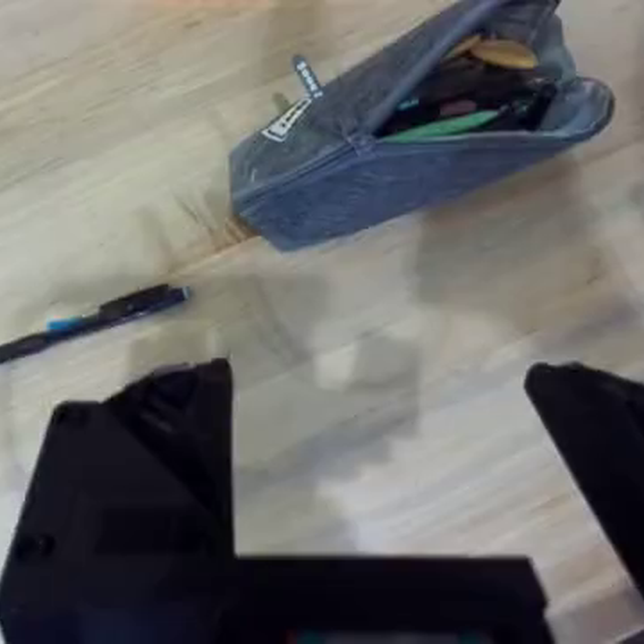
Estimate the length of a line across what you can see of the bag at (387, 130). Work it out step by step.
Actual size ≈ 23.4 cm
Edge pixels: (232, 200), (567, 51)
Size in pixels = √((567 - 232)² + (200 - 51)²) = 367 px
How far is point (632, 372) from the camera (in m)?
0.454
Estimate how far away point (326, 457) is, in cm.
43.7
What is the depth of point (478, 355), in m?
0.446
